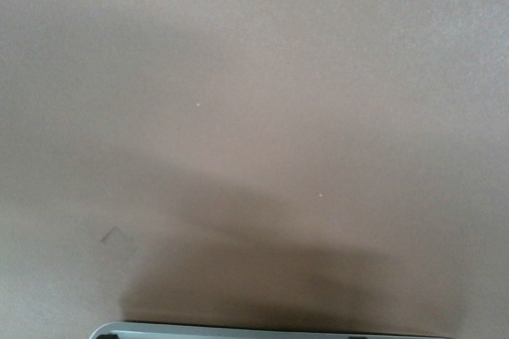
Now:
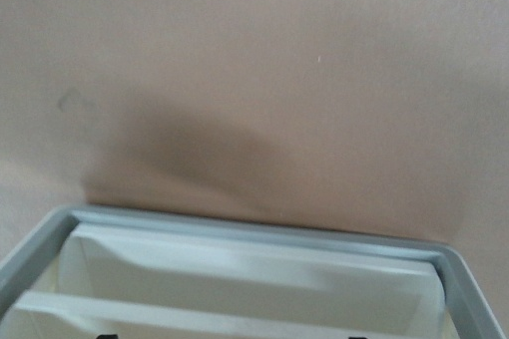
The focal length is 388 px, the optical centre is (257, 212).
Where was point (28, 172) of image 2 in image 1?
[72, 296]
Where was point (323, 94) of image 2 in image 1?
[326, 221]
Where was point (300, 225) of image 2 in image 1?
[316, 329]
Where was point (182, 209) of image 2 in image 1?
[208, 321]
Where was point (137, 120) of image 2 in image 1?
[168, 249]
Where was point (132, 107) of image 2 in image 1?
[164, 239]
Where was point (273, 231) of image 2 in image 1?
[292, 337]
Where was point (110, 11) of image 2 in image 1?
[147, 170]
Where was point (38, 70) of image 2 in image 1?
[86, 215]
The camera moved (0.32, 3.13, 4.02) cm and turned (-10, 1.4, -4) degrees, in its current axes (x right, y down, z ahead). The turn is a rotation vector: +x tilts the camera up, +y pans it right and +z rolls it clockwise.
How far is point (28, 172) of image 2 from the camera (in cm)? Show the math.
In image 1: (72, 296)
Lens distortion: small
Corrected for the turn = (72, 296) rotated by (10, -1.4, 4) degrees = (61, 214)
Disparity in y = 214 - 172 = 42 px
Pixels from centre = 214 - 212 = 2 px
Depth = (focal length * move down - pixels from centre * move ahead) / disparity = (388 * 3.13 - 2 * 4.02) / 42 = (1214.44 - 8.04) / 42 = 1206.4 / 42 = 28.7 cm
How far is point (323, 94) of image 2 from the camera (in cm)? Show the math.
In image 1: (326, 221)
Lens distortion: small
Corrected for the turn = (326, 221) rotated by (10, -1.4, 4) degrees = (318, 158)
Disparity in y = 158 - 94 = 64 px
Pixels from centre = 158 - 212 = -54 px
Depth = (focal length * move down - pixels from centre * move ahead) / disparity = (388 * 3.13 - (-54) * 4.02) / 64 = (1214.44 - (-217.08)) / 64 = 1431.52 / 64 = 22.4 cm
